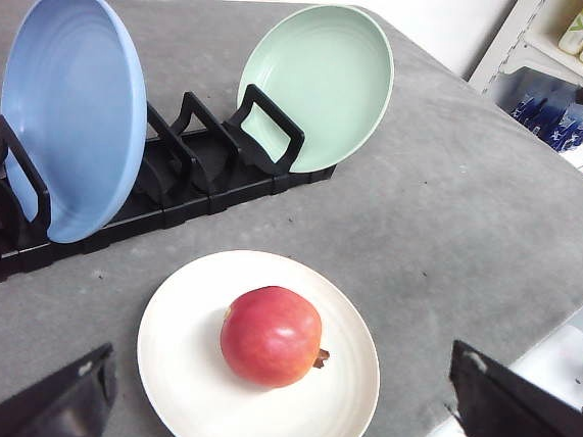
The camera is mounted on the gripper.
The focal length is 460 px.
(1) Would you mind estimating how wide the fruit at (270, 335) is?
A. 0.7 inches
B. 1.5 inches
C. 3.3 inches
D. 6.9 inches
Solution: C
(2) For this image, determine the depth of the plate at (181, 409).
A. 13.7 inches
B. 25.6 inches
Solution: A
